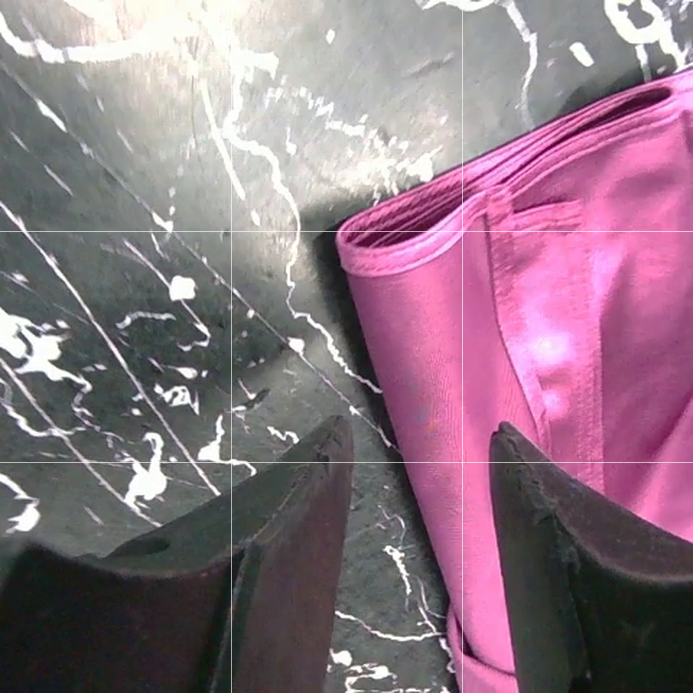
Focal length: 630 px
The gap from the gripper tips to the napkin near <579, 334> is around 0.100 meters.
